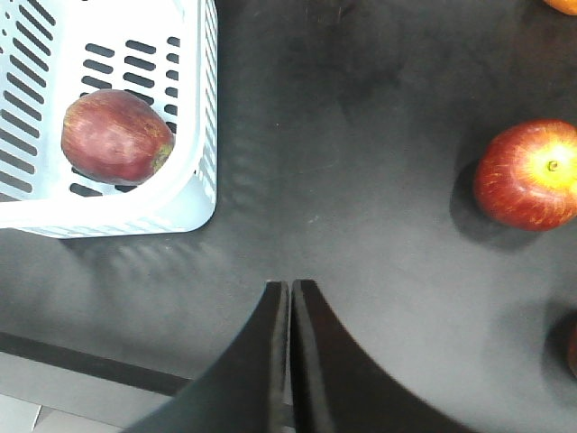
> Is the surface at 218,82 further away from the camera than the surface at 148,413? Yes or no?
yes
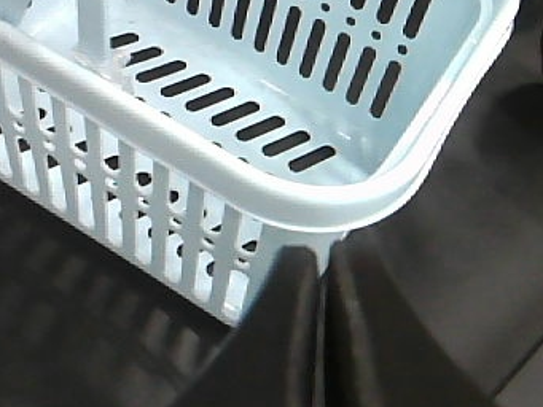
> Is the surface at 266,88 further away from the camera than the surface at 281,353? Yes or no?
yes
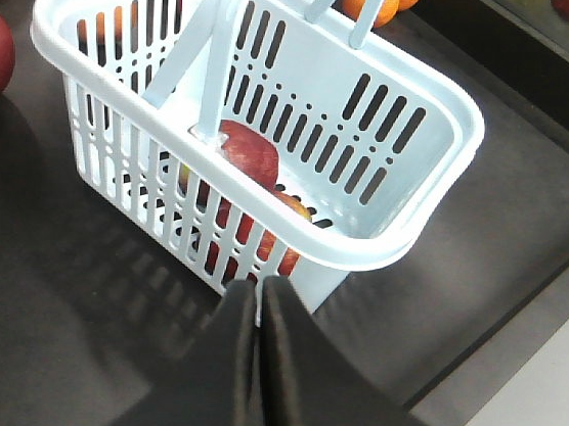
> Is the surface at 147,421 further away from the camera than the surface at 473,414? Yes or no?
no
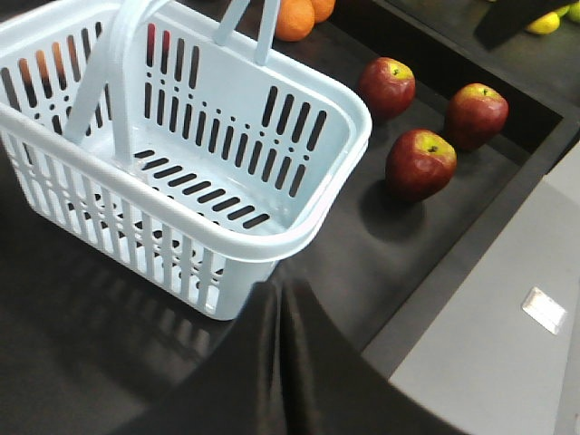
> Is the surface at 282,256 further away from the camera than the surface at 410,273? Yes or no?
no
